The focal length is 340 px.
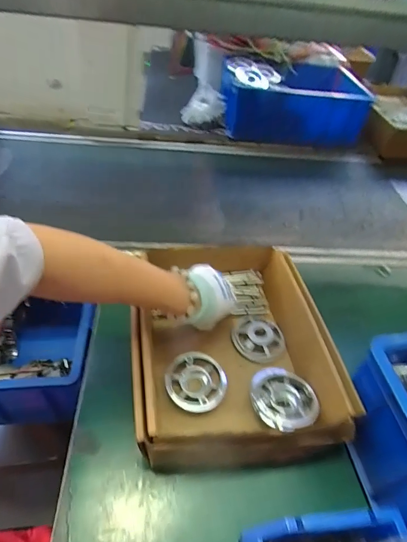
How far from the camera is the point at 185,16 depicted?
0.452 m

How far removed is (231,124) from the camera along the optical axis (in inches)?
40.68

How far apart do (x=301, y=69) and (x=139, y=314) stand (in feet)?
3.854

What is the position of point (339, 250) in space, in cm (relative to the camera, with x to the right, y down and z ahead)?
(29.0, -4.4, 72.9)

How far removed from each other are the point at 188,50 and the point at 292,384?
1.369 meters

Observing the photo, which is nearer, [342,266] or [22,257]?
[22,257]

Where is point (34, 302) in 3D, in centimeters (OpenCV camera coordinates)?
(-43.5, 8.0, 87.7)

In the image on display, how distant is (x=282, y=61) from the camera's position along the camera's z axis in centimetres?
110.3

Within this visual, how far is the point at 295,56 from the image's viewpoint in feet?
3.729

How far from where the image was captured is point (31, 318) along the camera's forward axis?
880 millimetres

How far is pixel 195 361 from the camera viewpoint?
480mm

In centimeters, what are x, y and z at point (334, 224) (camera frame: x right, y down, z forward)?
(30.8, -10.9, 80.0)

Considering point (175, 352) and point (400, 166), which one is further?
point (400, 166)

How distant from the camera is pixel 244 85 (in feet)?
3.220

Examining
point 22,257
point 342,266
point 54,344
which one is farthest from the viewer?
point 54,344

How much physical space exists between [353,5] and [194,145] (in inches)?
23.42

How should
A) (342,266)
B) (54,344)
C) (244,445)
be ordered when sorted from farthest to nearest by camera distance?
(54,344), (342,266), (244,445)

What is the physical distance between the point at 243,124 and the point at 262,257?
24.65 inches

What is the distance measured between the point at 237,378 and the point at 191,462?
135 millimetres

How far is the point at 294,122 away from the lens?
1030 mm

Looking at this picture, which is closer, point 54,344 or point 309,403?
point 309,403

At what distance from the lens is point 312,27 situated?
1.641 ft

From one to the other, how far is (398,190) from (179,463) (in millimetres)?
906
